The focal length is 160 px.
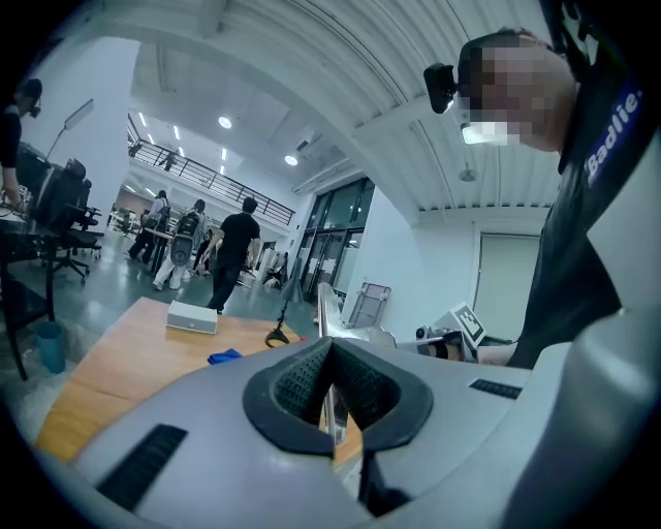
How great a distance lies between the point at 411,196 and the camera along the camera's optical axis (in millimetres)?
2423

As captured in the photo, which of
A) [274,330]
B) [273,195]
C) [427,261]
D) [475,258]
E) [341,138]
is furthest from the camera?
[273,195]

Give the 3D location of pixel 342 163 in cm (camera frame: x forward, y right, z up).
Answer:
(419.7, 34.1, 298.8)

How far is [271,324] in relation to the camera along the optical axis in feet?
3.463

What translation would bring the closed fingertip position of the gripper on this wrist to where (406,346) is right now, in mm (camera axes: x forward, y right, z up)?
(54, 83, -47)

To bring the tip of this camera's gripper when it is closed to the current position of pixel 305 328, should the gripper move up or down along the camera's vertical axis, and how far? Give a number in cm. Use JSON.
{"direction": "down", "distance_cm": 112.5}

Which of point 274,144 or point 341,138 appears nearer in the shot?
point 341,138

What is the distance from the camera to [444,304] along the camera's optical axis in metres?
2.064

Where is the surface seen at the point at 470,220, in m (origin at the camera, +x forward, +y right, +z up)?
(2.015, 2.298, 0.706)

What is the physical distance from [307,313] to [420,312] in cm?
250.7

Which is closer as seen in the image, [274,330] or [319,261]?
[274,330]

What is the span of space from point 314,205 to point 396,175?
14.610ft

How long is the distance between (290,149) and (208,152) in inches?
112.70

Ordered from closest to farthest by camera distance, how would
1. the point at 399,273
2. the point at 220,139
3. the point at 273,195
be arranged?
the point at 399,273 → the point at 220,139 → the point at 273,195

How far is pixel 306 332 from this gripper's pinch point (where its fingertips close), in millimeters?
2687

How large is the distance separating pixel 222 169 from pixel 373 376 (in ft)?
21.900

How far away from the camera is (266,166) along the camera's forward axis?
524.7cm

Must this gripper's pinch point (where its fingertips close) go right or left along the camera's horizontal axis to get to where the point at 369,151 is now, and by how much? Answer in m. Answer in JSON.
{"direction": "right", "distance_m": 0.470}

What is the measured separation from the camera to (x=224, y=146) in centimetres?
395.4

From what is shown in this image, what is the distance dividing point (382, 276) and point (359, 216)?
2072mm

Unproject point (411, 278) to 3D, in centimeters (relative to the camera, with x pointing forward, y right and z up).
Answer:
(256.8, 142.4, -26.8)

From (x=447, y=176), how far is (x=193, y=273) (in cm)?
538.3

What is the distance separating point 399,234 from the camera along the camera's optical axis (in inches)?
117.57

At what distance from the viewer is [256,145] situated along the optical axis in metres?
4.128

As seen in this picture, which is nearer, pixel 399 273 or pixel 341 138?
pixel 341 138

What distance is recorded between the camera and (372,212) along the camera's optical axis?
361.0 centimetres

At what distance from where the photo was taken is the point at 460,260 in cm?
207.5
